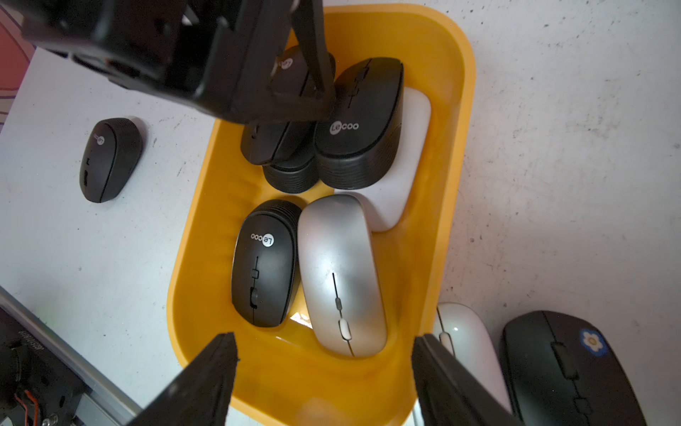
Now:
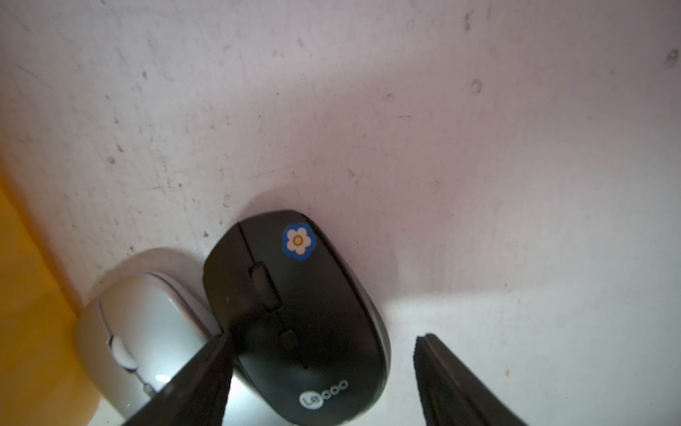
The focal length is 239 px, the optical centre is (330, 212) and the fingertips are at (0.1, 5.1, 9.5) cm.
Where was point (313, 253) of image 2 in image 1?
[604, 355]
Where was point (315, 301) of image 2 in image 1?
[604, 390]
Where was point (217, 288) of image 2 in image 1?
[517, 344]
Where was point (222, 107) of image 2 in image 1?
[555, 245]
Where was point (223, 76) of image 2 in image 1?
[562, 232]
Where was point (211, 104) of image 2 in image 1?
[549, 241]
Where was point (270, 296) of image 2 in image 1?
[570, 368]
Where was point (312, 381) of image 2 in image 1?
out of view
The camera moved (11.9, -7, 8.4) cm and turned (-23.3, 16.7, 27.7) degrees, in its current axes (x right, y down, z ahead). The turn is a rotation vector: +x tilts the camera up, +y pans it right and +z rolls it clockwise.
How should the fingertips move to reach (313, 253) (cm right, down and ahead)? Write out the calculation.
Same point in image 1: (604, 355)
Lens distortion: small
Without the rotation = (604, 355) rotated by (23.3, -16.7, -27.7) degrees = (479, 141)
Shift in x = 479 - 313 = 166 px
Pixels from centre = 479 - 330 = 149 px
Depth = (focal length · move right - pixels from centre · move ahead) / shift = (239 · 11.9 - 149 · 8.4) / 166 = (2844.1 - 1251.6) / 166 = 1592.5 / 166 = 9.6 cm
Right of the camera = (x - centre x) · depth / focal length = (313 - 330) · 9.6 / 239 = -0.7 cm
Down from the camera = (y - centre y) · depth / focal length = (253 - 212) · 9.6 / 239 = 1.6 cm
Offset = (right, down, depth) - fingertips = (-0.7, 1.6, 9.6) - (0.1, 5.1, 9.5) = (-0.8, -3.5, 0.1) cm
If I closed now, would that point be between the fingertips? no
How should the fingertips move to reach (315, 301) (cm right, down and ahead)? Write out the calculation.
Same point in image 1: (604, 390)
Lens distortion: small
Without the rotation = (604, 390) rotated by (23.3, -16.7, -27.7) degrees = (482, 164)
Shift in x = 482 - 315 = 167 px
Pixels from centre = 482 - 330 = 152 px
Depth = (focal length · move right - pixels from centre · move ahead) / shift = (239 · 11.9 - 152 · 8.4) / 167 = (2844.1 - 1276.8) / 167 = 1567.3 / 167 = 9.4 cm
Right of the camera ≈ -0.6 cm
Down from the camera ≈ 3.2 cm
Offset = (right, down, depth) - fingertips = (-0.6, 3.2, 9.4) - (0.1, 5.1, 9.5) = (-0.7, -1.9, -0.1) cm
If I closed now, would that point be between the fingertips? maybe
